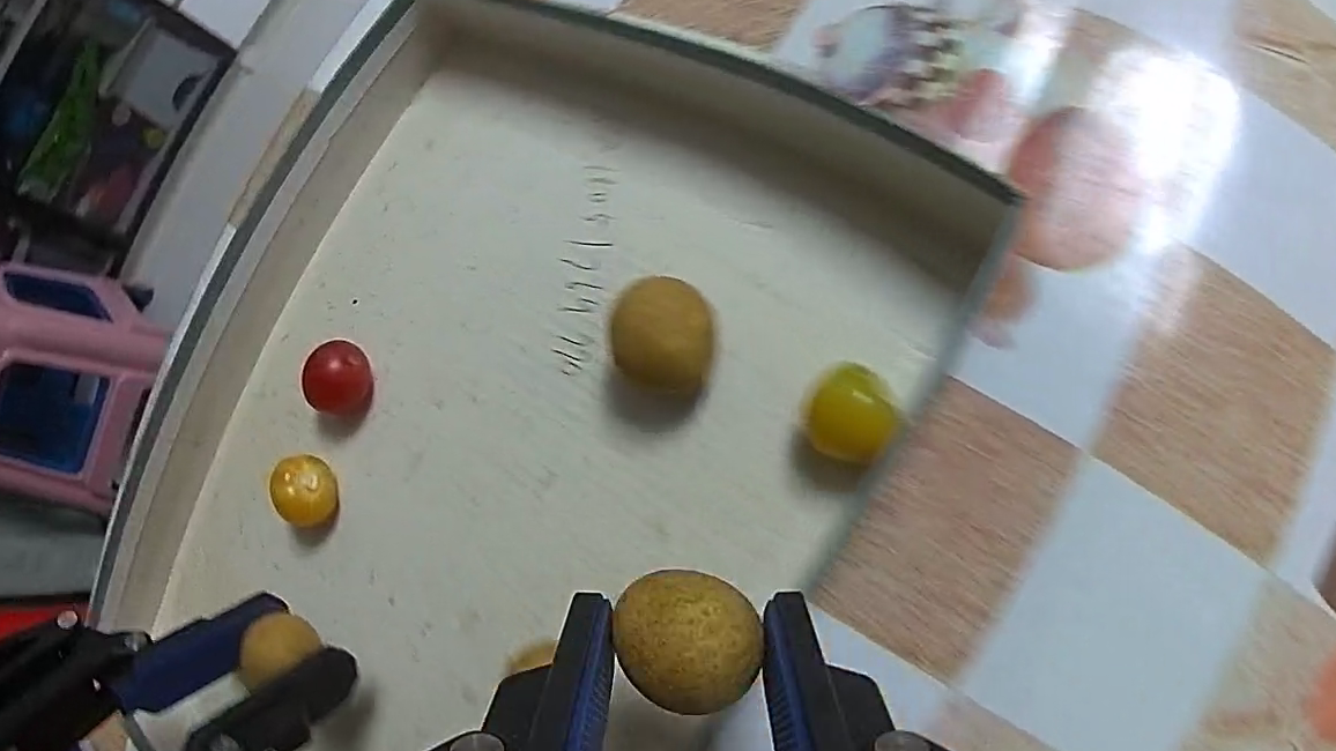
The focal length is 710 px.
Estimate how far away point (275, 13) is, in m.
1.093
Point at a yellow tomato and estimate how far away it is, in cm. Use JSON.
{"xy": [306, 497], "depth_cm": 19.5}
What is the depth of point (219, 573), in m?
0.225
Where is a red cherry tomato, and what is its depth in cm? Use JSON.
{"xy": [339, 377], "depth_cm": 19.5}
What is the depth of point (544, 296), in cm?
19.7
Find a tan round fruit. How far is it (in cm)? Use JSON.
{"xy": [685, 632], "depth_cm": 11.1}
